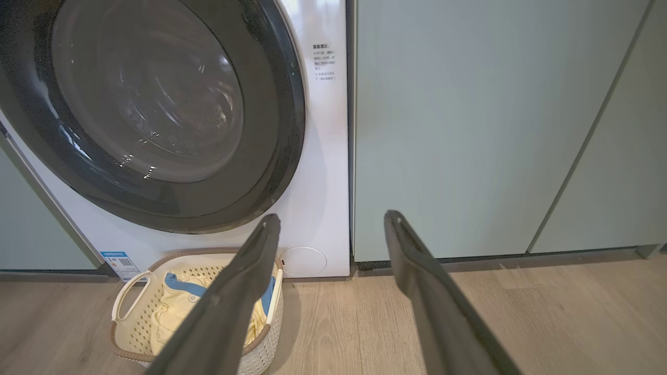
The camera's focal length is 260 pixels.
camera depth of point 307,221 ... 527 mm
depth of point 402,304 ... 598 mm
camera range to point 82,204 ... 502 mm
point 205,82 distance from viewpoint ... 381 mm
